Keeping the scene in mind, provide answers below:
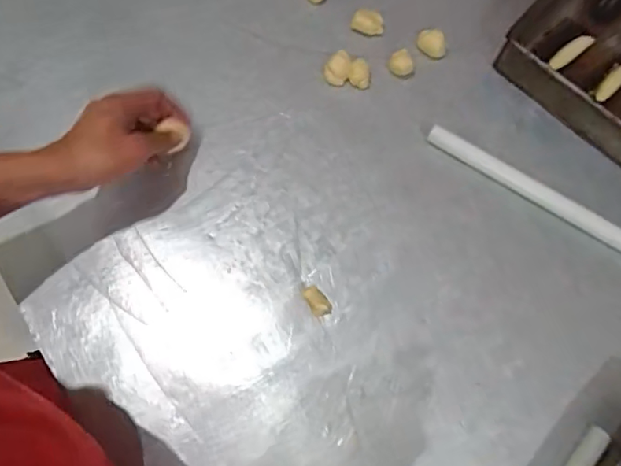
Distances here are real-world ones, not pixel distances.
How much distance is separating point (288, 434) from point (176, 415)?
11.4 centimetres

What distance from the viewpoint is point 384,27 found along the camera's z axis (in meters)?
0.66

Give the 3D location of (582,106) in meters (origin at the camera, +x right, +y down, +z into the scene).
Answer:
(0.304, -0.141, 0.587)

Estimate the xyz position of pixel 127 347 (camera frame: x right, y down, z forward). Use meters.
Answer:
(-0.192, 0.120, 0.550)

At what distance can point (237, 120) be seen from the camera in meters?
0.63

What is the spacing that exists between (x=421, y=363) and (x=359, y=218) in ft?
0.55

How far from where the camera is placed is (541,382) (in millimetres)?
539

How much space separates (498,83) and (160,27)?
1.392 ft

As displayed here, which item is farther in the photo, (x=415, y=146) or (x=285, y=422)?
(x=415, y=146)

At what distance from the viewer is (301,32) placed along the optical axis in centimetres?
66.5

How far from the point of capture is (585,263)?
56.8 cm

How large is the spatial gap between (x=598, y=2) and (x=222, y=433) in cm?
69.3

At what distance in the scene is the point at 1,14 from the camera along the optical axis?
2.260 ft

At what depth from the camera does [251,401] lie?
53.3cm

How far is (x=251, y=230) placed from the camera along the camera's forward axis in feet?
1.91

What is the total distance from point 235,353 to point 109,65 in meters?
0.39

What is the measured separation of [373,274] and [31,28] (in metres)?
0.54

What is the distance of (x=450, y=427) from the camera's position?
1.734ft

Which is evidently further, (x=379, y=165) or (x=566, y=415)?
(x=379, y=165)

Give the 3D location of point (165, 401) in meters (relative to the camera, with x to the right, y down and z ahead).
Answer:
(-0.147, 0.171, 0.534)

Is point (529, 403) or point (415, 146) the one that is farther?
point (415, 146)
